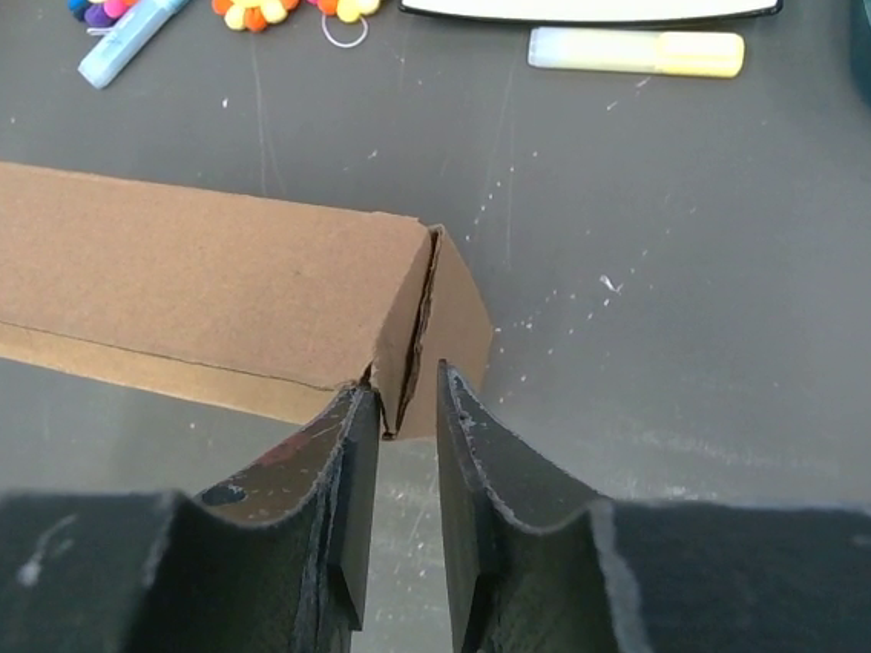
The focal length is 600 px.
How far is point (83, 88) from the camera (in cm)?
42.4
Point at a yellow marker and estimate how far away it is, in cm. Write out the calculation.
Location: (677, 52)
Edge pixels: (530, 49), (743, 55)
Apparent size = sqrt((743 - 530)^2 + (55 - 49)^2) = 213 px
True size: about 11.6 cm
Depth = focal length * true size / apparent size = 600 * 11.6 / 213 = 32.7 cm
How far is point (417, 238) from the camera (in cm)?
17.1
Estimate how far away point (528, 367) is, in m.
0.329
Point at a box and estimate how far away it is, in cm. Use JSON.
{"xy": [255, 305], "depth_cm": 16.4}
